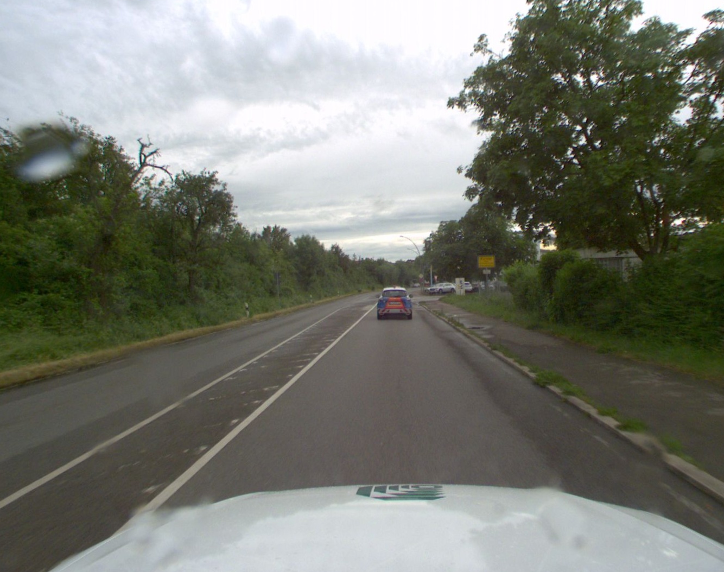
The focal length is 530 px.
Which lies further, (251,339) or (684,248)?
(251,339)

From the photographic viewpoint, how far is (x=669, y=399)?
20.5 feet

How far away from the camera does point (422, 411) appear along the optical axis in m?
6.59

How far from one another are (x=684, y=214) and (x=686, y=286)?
1.91 meters

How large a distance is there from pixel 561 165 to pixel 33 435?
14916 millimetres

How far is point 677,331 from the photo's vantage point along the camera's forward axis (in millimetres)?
10640

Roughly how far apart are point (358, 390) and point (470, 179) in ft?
29.1

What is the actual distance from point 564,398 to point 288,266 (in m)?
60.3

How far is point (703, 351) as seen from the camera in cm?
879

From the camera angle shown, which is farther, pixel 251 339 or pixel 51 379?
pixel 251 339

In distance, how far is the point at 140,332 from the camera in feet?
66.4

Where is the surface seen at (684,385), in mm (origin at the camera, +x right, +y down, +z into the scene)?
(4396, 1330, 6916)

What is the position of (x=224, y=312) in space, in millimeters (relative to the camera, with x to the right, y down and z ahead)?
(-8298, 1611, 32851)

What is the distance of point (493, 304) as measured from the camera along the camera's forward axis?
89.3ft

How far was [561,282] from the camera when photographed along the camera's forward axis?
56.5ft

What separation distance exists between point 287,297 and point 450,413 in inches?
2030

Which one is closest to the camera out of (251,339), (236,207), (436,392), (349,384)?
(436,392)

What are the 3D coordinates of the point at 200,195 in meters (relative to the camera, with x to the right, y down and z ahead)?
(-8.34, -4.67, 28.09)

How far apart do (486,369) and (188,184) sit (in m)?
24.4

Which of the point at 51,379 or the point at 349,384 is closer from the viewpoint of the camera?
the point at 349,384

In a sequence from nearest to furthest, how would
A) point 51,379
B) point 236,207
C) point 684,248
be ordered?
1. point 684,248
2. point 51,379
3. point 236,207

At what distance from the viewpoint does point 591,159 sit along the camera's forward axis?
11448 millimetres

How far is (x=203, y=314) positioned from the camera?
27.6 m
